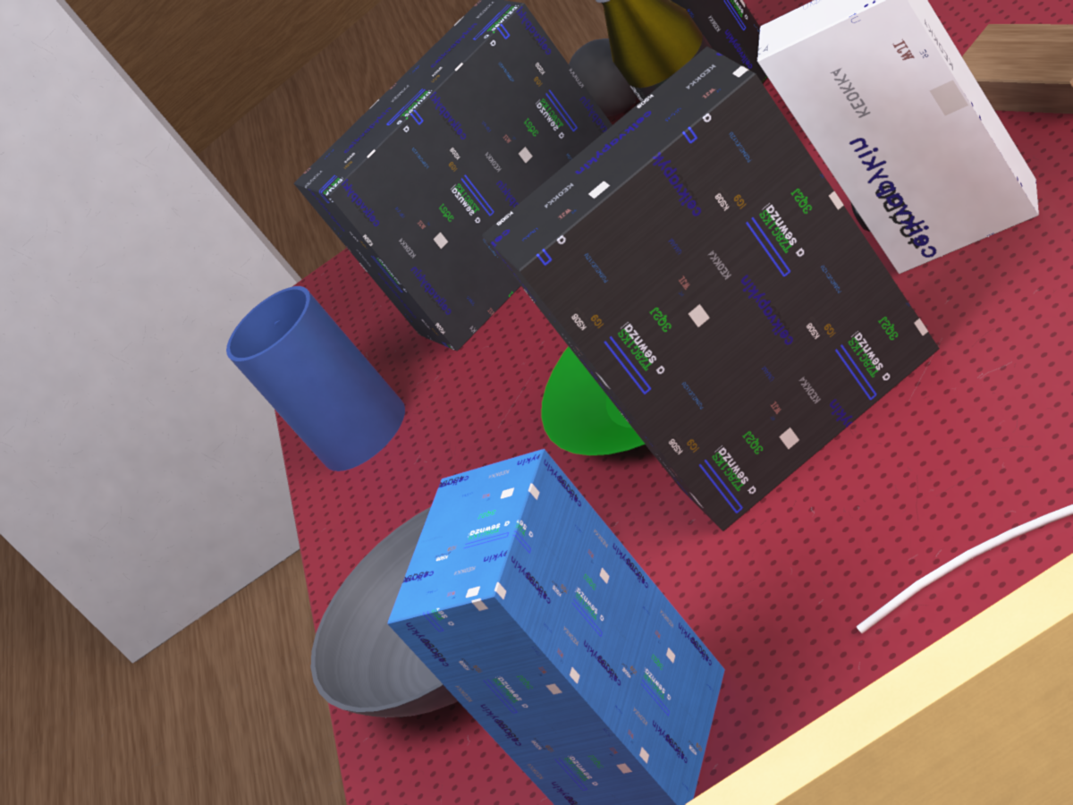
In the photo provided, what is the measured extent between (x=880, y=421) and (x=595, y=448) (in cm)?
18.7

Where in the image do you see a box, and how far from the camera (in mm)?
(899, 124), 1287 mm

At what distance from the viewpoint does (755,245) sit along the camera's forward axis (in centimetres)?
121.5

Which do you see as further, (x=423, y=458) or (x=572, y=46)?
(x=572, y=46)

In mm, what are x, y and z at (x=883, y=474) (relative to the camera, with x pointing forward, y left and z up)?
(1231, -185, -38)

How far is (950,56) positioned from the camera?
127.2 cm

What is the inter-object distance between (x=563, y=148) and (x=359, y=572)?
37.4 centimetres

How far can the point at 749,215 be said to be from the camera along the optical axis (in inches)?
47.54

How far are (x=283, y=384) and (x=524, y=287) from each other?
334mm

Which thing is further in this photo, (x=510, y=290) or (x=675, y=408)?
(x=510, y=290)

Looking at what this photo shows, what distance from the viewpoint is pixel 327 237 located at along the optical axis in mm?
3965

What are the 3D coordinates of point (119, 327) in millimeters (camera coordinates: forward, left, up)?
(3051, 550, 98)

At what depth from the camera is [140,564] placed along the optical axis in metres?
3.234

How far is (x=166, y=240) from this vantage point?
300.3 cm

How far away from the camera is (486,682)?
3.579ft

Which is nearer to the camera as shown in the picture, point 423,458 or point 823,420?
point 823,420

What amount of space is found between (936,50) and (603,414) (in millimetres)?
313

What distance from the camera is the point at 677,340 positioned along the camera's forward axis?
1220 millimetres
